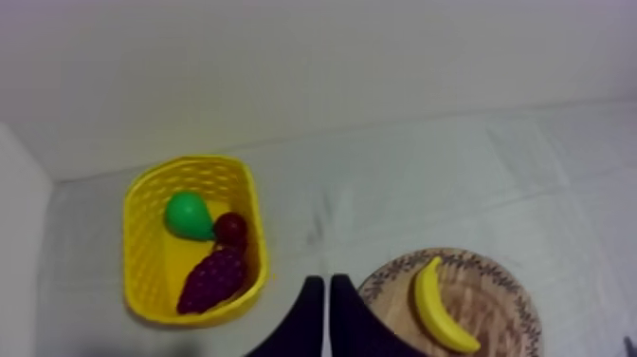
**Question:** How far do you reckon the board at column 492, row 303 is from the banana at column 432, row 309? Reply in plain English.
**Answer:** Straight-line distance, the board at column 492, row 303 to the banana at column 432, row 309: 104 mm.

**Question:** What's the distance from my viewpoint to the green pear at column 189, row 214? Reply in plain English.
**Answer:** From the lens, the green pear at column 189, row 214 is about 520 mm away.

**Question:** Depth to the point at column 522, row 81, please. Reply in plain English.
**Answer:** The point at column 522, row 81 appears at a camera distance of 664 mm.

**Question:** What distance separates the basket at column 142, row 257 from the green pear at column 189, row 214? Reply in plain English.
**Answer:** The actual distance between the basket at column 142, row 257 and the green pear at column 189, row 214 is close to 98 mm.

